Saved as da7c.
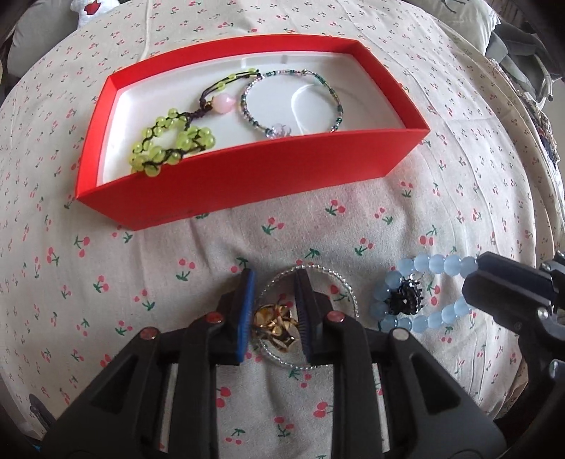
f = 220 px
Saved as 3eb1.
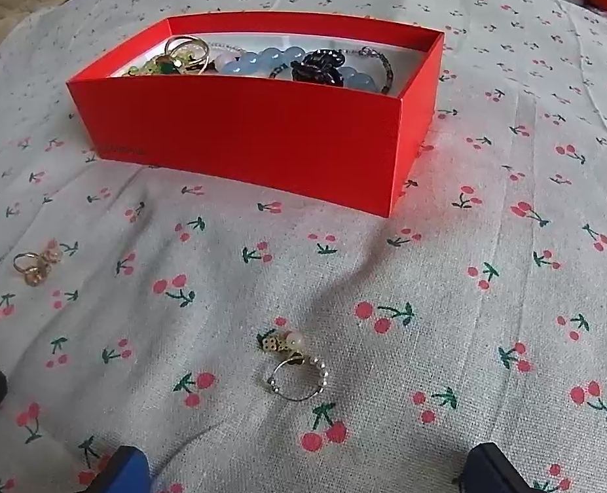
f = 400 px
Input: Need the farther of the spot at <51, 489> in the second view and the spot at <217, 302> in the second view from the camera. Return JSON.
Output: {"result": "spot at <217, 302> in the second view"}
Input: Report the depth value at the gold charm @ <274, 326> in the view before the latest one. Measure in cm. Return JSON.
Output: {"result_cm": 11}
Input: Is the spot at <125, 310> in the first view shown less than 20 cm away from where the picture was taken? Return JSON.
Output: {"result": true}
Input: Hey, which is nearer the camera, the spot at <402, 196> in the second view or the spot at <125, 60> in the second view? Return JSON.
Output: {"result": "spot at <402, 196> in the second view"}
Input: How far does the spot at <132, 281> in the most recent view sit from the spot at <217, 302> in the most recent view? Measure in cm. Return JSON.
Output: {"result_cm": 4}
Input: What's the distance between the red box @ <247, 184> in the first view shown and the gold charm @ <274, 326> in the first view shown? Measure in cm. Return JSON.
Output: {"result_cm": 7}
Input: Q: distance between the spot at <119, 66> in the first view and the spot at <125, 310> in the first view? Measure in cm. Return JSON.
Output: {"result_cm": 25}
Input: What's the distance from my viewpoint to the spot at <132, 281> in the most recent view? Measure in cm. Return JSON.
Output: {"result_cm": 15}
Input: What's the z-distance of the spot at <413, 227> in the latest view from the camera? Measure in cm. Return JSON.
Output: {"result_cm": 16}
